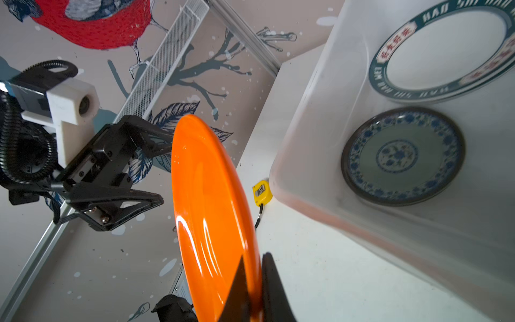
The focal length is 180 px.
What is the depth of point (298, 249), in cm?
35.0
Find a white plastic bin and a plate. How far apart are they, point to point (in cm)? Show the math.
White plastic bin: at (448, 237), depth ≈ 21.4 cm
Plate: at (403, 156), depth ≈ 27.4 cm
Difference in the image plane ≈ 9.2 cm
Depth difference = 27.4 − 21.4 = 6.0 cm
Total distance = √(difference in the image plane² + depth difference²) = √(9.2² + 6.0²) = 11.0 cm
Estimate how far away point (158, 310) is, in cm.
34.0
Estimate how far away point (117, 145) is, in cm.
23.4
